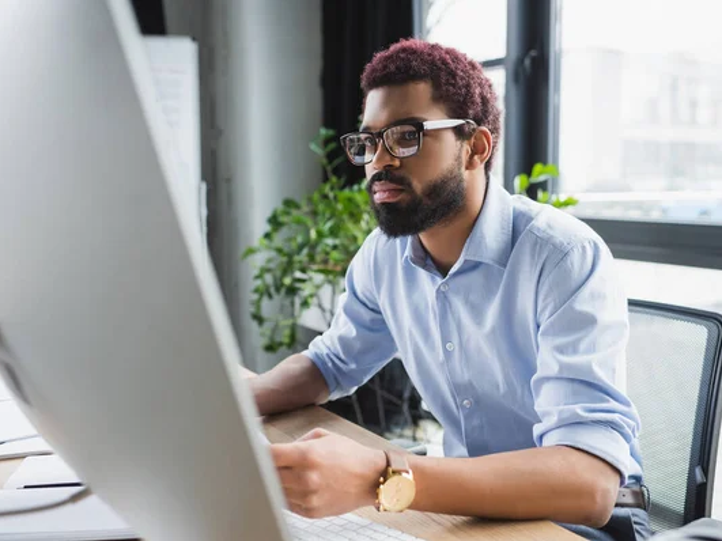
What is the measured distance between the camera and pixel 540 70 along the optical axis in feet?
8.86

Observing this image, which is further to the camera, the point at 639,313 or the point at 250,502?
the point at 639,313

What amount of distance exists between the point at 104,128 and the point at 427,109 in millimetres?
983

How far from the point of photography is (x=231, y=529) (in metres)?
0.36

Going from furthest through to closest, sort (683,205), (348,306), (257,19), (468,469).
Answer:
(257,19)
(683,205)
(348,306)
(468,469)

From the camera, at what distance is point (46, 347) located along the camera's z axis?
0.45 meters

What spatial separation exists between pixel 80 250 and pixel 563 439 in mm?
714

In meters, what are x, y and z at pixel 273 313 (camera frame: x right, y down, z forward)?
(-0.46, 0.23, 3.86)

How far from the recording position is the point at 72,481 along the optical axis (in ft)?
2.82

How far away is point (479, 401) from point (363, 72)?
620 mm

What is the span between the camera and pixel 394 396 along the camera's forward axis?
3.04 metres

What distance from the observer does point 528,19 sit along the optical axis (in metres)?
2.74

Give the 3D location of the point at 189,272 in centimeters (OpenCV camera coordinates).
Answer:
(-7, 0, 30)

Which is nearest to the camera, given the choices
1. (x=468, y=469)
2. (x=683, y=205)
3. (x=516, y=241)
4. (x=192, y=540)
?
(x=192, y=540)

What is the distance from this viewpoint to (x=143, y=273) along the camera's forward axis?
12.5 inches

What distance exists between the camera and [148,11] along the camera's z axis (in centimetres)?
378

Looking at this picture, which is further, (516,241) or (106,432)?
(516,241)

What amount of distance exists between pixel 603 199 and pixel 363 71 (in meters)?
1.51

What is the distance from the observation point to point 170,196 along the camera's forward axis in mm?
288

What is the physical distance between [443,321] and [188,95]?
2.85 meters

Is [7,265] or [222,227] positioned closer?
[7,265]

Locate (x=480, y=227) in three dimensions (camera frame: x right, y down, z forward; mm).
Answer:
(194, -70, 1185)

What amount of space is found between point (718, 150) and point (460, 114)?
1.20 m
